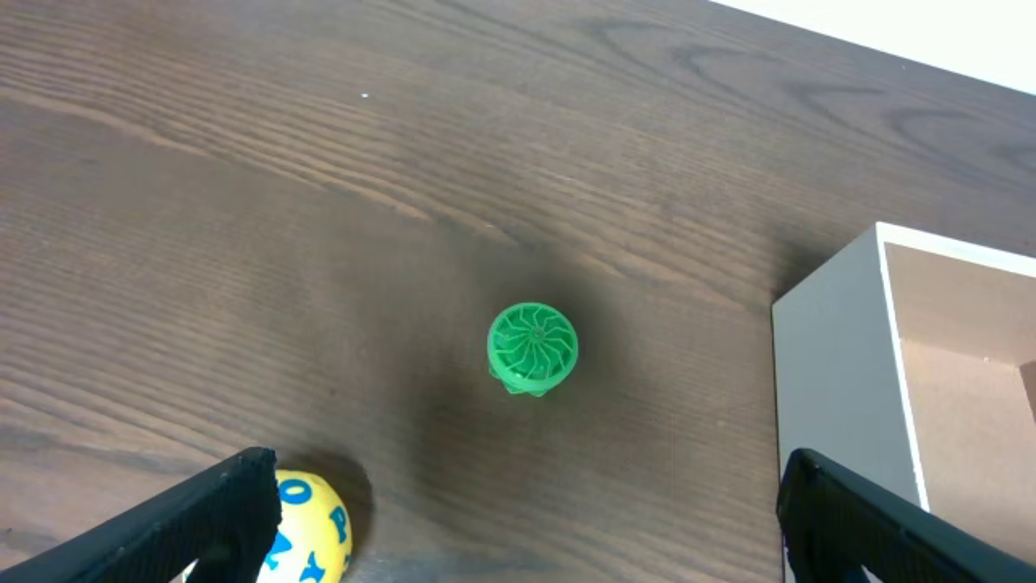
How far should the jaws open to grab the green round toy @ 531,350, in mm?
Around 51 mm
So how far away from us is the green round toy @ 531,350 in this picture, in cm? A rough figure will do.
Around 29 cm
